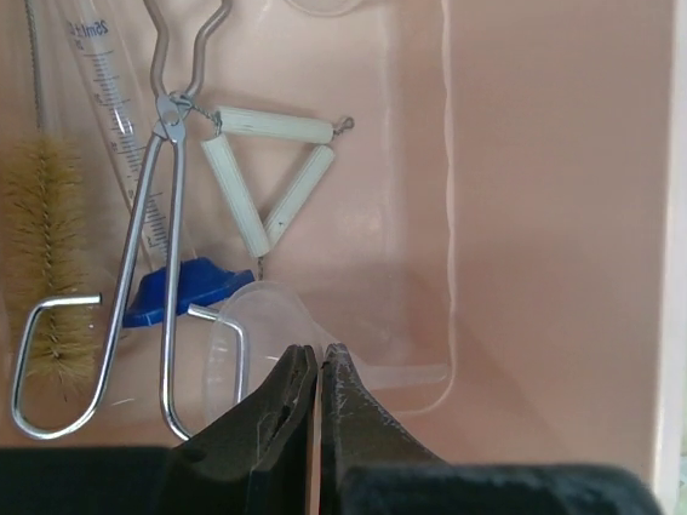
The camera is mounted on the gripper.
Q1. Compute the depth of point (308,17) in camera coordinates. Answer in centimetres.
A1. 23.9 centimetres.

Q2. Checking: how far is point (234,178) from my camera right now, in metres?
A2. 0.216 metres.

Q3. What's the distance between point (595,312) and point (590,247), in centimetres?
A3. 2.1 centimetres.

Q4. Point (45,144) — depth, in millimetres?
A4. 191 millimetres.

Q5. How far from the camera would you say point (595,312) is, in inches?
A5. 6.6 inches.

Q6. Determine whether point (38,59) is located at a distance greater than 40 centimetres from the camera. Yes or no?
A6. No.

